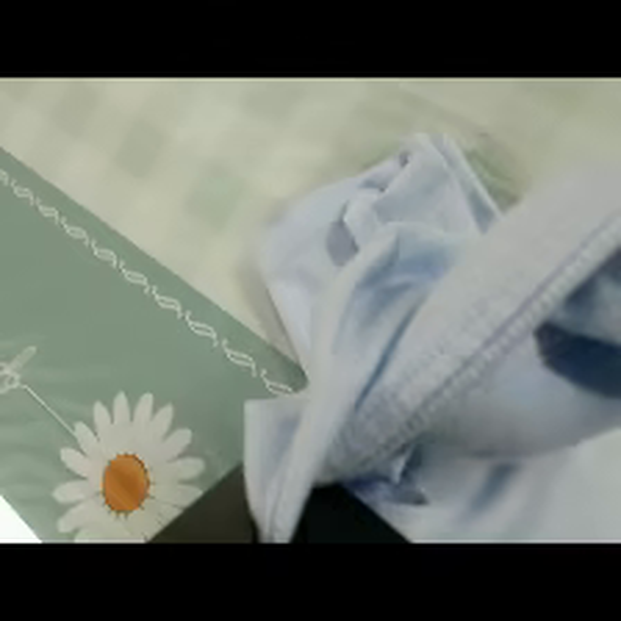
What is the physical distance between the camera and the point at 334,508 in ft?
0.49

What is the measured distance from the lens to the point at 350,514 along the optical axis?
14.5 cm

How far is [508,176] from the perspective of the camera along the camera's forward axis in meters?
0.35

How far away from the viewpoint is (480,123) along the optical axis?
0.36 meters

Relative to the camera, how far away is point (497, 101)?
362 mm

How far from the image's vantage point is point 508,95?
36.0 centimetres

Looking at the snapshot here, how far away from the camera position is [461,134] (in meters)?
0.36

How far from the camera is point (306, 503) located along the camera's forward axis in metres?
0.15
